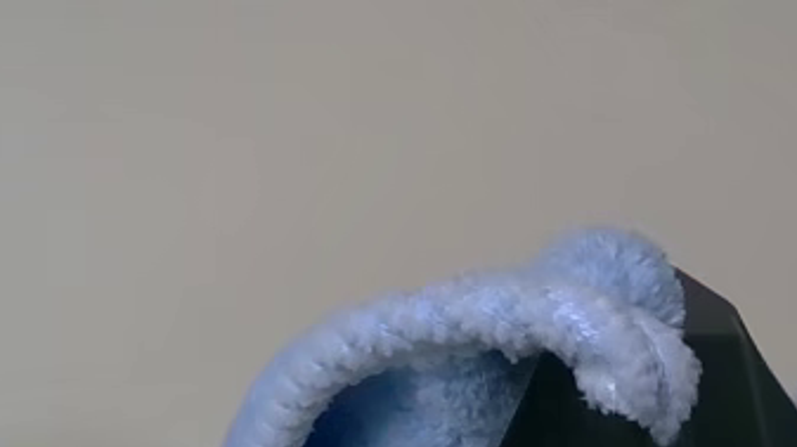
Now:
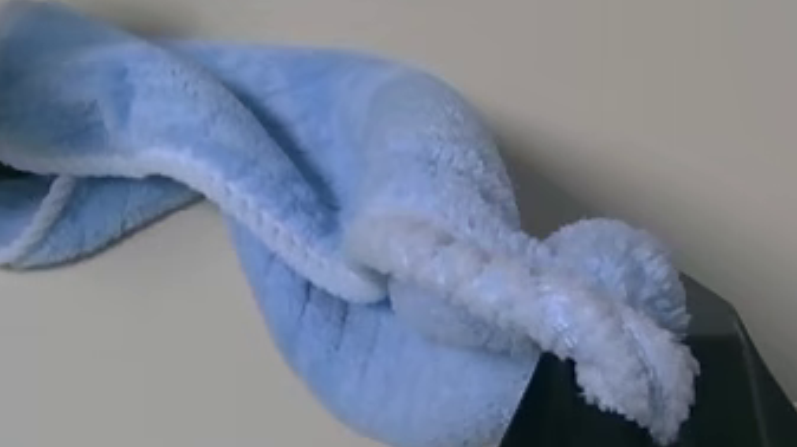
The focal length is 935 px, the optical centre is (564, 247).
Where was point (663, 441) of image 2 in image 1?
on the gripper
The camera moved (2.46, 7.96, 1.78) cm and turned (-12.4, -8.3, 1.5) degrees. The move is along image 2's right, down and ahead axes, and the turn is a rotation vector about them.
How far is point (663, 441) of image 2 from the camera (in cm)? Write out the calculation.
Same point in image 1: it moves with the camera, so can't triangulate
Depth ≈ 9.7 cm
